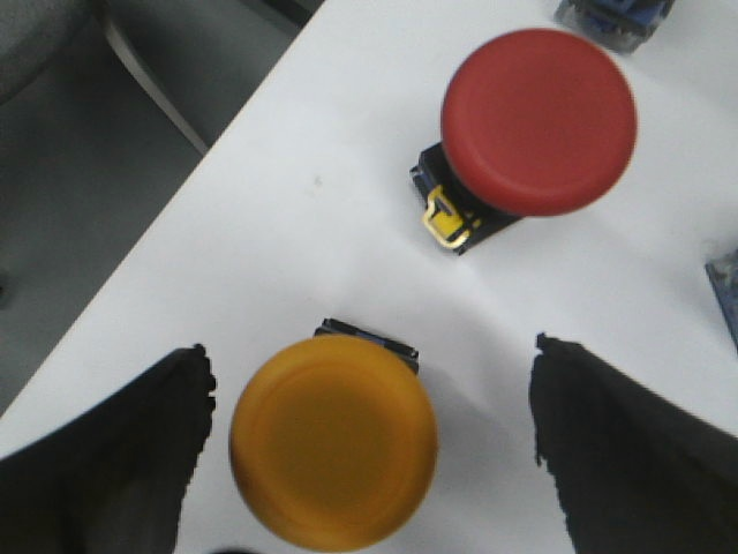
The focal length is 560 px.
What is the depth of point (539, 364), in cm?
11.4
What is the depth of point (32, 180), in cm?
94.5
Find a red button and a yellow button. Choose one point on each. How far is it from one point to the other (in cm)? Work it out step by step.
Red button: pixel (539, 114), depth: about 11.0 cm
Yellow button: pixel (334, 435), depth: about 10.2 cm
Difference across the image: about 7.1 cm
Depth difference = 11.0 - 10.2 = 0.8 cm
Total distance = sqrt(difference across the image^2 + depth difference^2) = sqrt(7.1^2 + 0.8^2) = 7.1 cm
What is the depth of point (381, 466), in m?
0.10
